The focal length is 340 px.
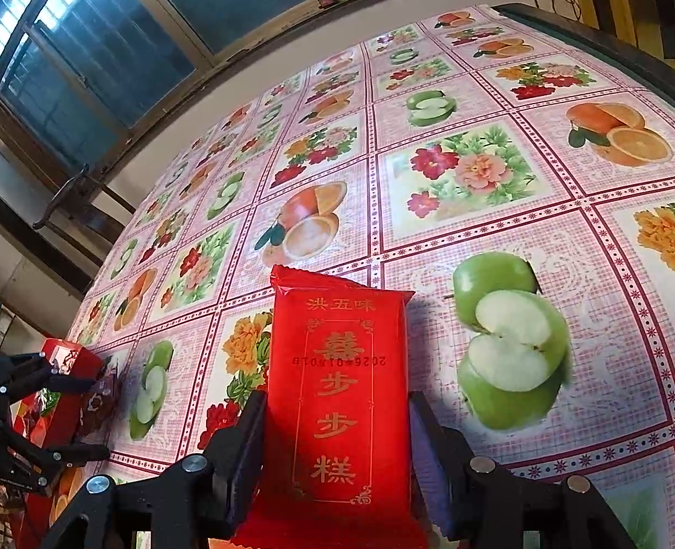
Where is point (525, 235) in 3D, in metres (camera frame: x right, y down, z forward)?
(0.093, -0.021, 0.149)

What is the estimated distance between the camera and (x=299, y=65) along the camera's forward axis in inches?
46.91

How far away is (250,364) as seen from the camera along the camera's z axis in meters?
0.19

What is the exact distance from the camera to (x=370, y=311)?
12.5cm

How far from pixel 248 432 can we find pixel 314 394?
27mm

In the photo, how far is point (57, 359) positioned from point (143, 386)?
0.33 m

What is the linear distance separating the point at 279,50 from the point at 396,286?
1377 millimetres

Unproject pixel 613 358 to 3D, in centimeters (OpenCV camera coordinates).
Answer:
(10.4, 2.8, 9.2)

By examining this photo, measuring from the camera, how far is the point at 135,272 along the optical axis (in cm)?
40.4

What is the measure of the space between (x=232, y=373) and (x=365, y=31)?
1352mm

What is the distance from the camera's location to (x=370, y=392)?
0.346 ft

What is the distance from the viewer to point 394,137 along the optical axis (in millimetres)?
273

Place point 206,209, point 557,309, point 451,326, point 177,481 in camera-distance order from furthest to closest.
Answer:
point 206,209
point 451,326
point 557,309
point 177,481

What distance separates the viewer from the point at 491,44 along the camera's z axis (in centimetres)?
33.8

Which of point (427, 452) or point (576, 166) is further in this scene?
point (576, 166)

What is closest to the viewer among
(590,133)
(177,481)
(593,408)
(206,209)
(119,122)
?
(177,481)

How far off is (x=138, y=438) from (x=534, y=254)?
10.86 inches

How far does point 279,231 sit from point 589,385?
0.23 meters

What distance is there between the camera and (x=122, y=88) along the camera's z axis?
1337 millimetres

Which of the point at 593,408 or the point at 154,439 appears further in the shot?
the point at 154,439

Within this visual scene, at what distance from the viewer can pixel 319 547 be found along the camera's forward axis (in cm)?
7.5

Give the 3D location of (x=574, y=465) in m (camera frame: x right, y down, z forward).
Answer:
(0.080, 0.061, 0.078)

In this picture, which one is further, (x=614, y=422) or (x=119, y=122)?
(x=119, y=122)
